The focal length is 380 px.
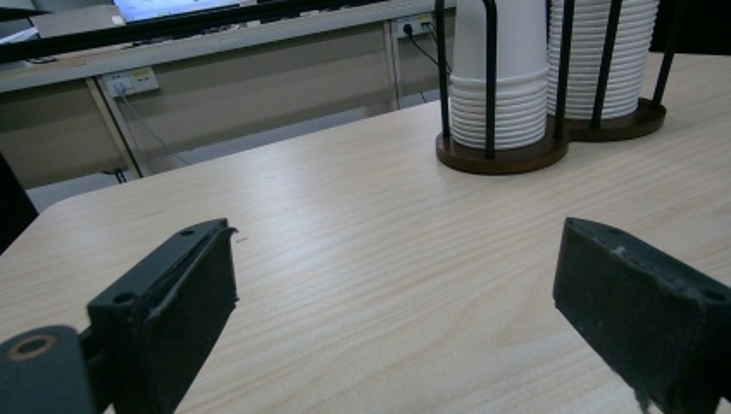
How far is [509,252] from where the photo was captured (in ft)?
0.664

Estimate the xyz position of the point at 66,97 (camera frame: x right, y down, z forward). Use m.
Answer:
(-1.088, -0.400, 1.348)

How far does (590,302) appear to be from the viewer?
0.259 ft

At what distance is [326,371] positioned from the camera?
15.2 cm

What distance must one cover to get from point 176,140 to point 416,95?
105.1cm

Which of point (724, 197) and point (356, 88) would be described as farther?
point (356, 88)

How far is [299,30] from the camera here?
1388mm

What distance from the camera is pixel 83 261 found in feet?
0.835

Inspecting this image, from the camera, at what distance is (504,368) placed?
14.2 cm

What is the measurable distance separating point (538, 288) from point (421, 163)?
168 mm

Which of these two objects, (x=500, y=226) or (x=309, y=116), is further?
(x=309, y=116)

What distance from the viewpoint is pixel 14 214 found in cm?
102.9

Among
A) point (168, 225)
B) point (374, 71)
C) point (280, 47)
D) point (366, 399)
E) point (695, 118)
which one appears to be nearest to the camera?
point (366, 399)

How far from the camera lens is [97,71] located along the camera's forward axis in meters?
1.313

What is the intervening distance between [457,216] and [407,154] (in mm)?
118

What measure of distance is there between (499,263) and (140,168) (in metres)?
1.665

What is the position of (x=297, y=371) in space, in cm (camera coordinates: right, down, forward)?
(-2.8, 6.8, 15.4)
